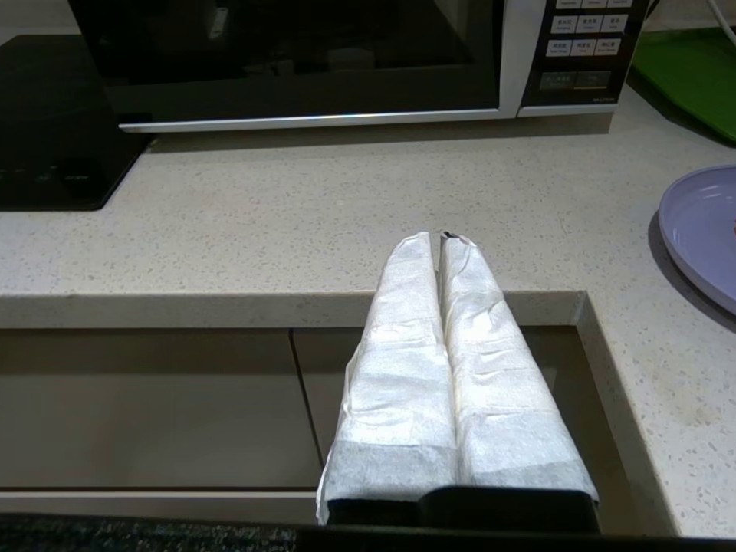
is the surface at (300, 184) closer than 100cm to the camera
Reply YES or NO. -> YES.
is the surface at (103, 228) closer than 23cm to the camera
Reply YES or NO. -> NO.
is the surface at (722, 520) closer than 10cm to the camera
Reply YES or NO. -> NO.
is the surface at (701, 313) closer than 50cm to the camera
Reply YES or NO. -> YES.
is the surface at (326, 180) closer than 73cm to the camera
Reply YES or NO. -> YES.
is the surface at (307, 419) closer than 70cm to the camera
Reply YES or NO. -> YES.
